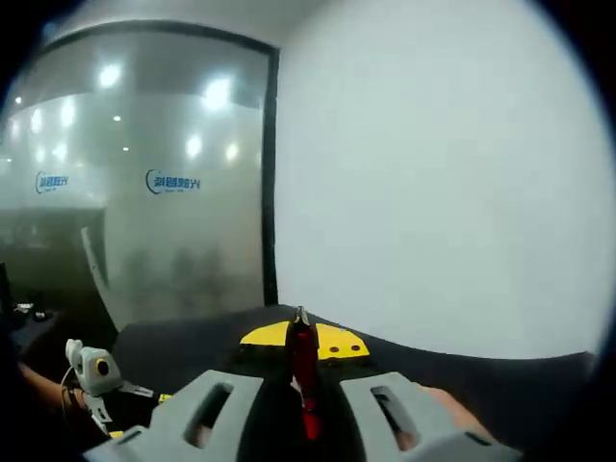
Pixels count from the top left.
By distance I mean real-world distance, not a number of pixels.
Point (437,281) lies at a distance from point (336,300) of about 34cm.
Of point (283,79) and point (437,281), the one in front from the camera's view is point (437,281).
Point (430,109) sits 37cm from the camera.
Measured from the camera, the closer of point (302,351) and point (327,168) is point (302,351).
The camera is separated from point (322,103) by 67cm.
